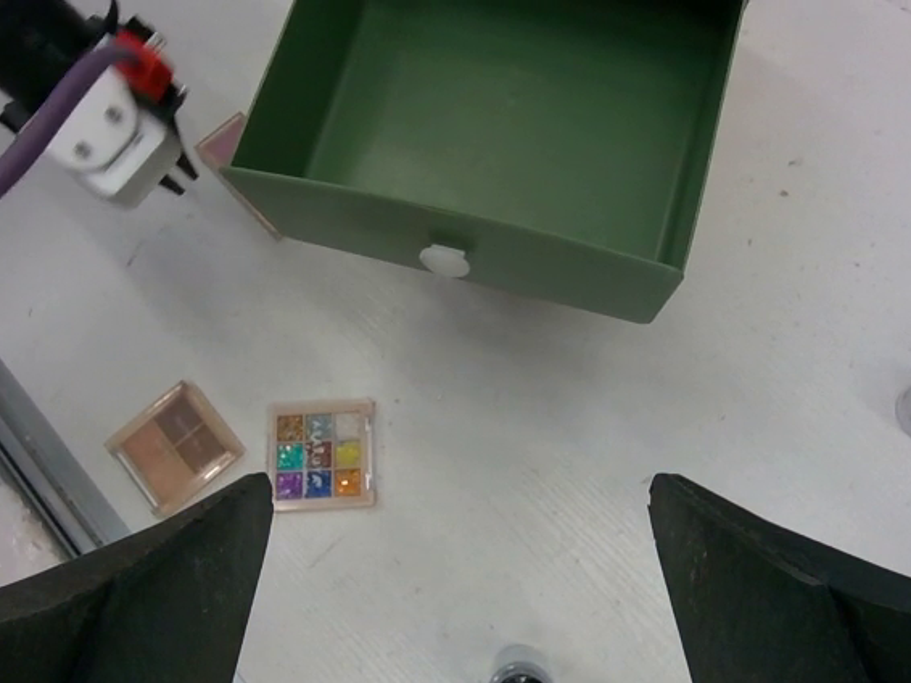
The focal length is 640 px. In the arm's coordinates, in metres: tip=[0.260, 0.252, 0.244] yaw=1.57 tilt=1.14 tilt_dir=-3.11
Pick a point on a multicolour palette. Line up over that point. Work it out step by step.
Multicolour palette: pixel (319, 442)
Spot straight below the gripper: (488, 550)
Error right in the picture: about -0.109 m
Error up in the picture: about 0.071 m
Picture right, in the arm's axes = (cos(yaw), sin(yaw)) = (cos(1.57), sin(1.57)) = (0.001, 1.000)
Picture up, in the arm's axes = (-sin(yaw), cos(yaw)) = (-1.000, 0.001)
Move = error right * picture right + error up * picture up = -0.109 * (0.001, 1.000) + 0.071 * (-1.000, 0.001) = (-0.071, -0.109) m
Target = tip + move = (0.260, 0.252) + (-0.071, -0.109) = (0.189, 0.143) m
Length of the move = sqrt((-0.071)^2 + (-0.109)^2) = 0.130 m
Lined up already (within 0.02 m)? 0.130 >= 0.02, so no
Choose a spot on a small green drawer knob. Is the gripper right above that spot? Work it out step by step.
Small green drawer knob: pixel (448, 261)
Spot straight below the gripper: (488, 550)
Error right in the picture: about -0.009 m
Error up in the picture: about 0.104 m
Picture right, in the arm's axes = (cos(yaw), sin(yaw)) = (cos(1.57), sin(1.57)) = (0.001, 1.000)
Picture up, in the arm's axes = (-sin(yaw), cos(yaw)) = (-1.000, 0.001)
Move = error right * picture right + error up * picture up = -0.009 * (0.001, 1.000) + 0.104 * (-1.000, 0.001) = (-0.104, -0.009) m
Target = tip + move = (0.260, 0.252) + (-0.104, -0.009) = (0.156, 0.243) m
Length of the move = sqrt((-0.104)^2 + (-0.009)^2) = 0.104 m
Lined up (within 0.02 m)? 0.104 >= 0.02, so no
